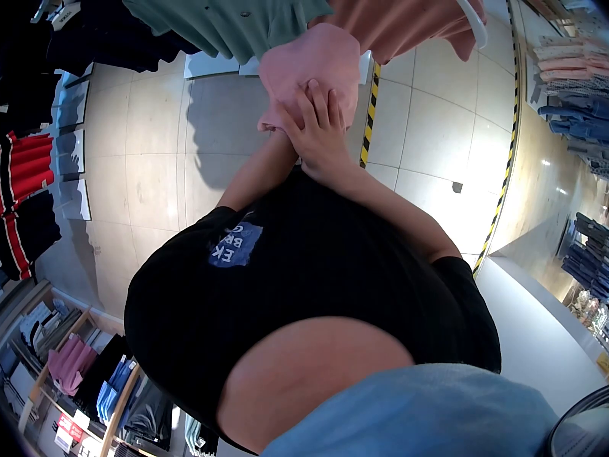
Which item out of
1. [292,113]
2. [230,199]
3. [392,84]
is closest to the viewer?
[292,113]

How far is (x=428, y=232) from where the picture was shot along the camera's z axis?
38.3 cm

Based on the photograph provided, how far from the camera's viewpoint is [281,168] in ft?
1.269

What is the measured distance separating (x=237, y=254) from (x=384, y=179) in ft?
4.394

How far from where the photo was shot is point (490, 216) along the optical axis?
1.447m

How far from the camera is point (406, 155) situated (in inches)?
53.21

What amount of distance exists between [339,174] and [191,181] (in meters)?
1.277

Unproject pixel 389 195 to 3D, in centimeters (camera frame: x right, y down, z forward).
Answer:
(14.7, -5.8, 38.5)

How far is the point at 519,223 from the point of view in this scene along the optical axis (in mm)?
1336

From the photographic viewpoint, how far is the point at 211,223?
289 mm

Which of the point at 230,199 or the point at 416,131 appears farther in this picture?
the point at 416,131

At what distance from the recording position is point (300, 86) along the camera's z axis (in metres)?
0.326

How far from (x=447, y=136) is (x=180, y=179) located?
1788mm

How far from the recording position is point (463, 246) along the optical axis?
1522 millimetres

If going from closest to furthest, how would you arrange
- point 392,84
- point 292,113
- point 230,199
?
point 292,113, point 230,199, point 392,84

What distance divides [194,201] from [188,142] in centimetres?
39.4

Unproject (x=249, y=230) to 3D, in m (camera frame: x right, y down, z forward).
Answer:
(-0.065, 0.002, 0.271)

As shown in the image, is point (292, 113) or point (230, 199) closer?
point (292, 113)

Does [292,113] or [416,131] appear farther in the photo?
[416,131]

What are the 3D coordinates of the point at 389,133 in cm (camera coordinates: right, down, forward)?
(51.2, -58.7, 128.6)

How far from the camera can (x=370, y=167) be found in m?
1.375

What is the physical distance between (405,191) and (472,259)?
84.7 centimetres

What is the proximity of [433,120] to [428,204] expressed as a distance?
59.0 centimetres
